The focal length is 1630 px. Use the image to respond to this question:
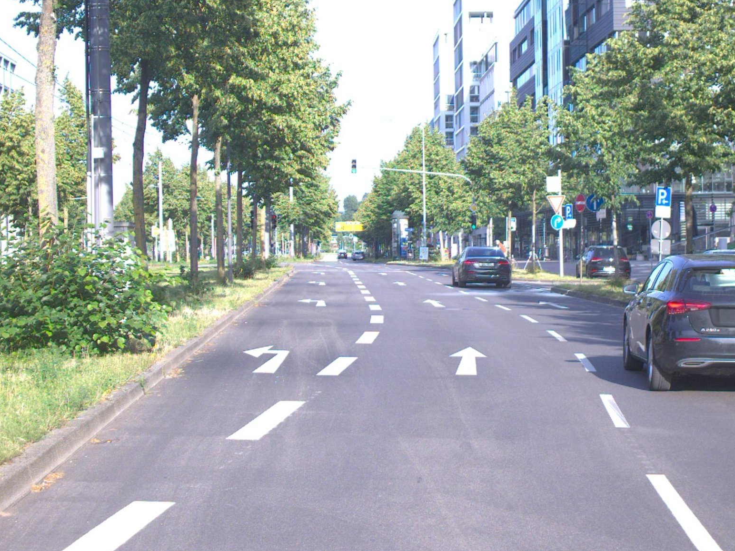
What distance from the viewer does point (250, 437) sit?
13.0 metres

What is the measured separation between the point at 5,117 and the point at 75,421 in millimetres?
48456

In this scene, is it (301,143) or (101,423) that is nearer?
(101,423)

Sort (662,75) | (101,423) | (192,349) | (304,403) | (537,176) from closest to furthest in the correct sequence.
(101,423)
(304,403)
(192,349)
(662,75)
(537,176)

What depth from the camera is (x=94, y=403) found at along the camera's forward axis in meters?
13.3

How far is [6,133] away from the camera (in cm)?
6816

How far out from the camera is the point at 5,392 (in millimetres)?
13904

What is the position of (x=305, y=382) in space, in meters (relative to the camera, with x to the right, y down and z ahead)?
(-0.69, 1.18, 18.02)

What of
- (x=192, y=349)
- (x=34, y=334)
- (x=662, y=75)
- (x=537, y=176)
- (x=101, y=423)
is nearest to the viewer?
(x=101, y=423)

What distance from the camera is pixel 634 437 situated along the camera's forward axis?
13.4 meters

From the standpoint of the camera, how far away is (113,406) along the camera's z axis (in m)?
13.9

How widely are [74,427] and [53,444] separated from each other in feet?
2.91

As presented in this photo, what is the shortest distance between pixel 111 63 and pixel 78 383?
10218mm

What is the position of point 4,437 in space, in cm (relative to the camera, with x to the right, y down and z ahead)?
(-251, 111, 1126)

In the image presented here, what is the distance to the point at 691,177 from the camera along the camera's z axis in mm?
40844

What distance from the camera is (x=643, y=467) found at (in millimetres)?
11600

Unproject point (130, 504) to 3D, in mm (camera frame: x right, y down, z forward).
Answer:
(-1381, 1326, 9513)

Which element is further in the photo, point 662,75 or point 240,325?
point 662,75

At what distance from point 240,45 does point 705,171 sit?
46.1ft

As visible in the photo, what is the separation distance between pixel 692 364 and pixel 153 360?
240 inches

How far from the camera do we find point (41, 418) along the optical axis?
12102mm

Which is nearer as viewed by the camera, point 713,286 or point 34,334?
point 713,286

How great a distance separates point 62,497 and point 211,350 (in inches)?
500
